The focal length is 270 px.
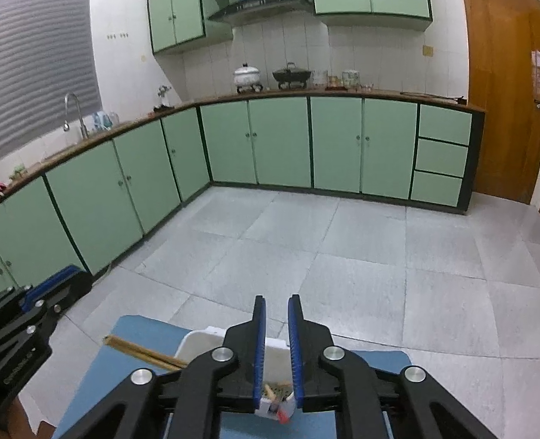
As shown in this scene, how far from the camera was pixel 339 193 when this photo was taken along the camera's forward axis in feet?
6.40

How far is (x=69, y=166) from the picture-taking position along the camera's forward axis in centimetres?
111.8

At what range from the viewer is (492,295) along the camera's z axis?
37.24 inches

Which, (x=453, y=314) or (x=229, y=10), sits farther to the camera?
(x=229, y=10)

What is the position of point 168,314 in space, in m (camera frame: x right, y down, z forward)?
(-0.488, 0.445, 1.136)

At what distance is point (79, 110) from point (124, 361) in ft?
6.07

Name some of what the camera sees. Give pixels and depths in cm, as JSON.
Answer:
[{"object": "blue mat", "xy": [104, 368], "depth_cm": 37.7}]

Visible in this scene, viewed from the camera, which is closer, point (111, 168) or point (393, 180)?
point (111, 168)

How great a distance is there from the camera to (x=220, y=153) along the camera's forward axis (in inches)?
86.27

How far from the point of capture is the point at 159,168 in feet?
5.80

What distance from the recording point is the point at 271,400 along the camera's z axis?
0.23m

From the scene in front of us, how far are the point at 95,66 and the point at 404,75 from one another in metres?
2.49

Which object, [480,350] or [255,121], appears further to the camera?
[255,121]

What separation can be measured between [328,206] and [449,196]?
2.987 ft

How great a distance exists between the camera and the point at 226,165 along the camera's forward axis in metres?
2.23

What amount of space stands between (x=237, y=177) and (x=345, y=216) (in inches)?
39.85

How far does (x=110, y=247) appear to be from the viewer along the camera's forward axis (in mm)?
1444

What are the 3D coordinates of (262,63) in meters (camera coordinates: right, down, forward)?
(-0.080, -1.436, 2.136)
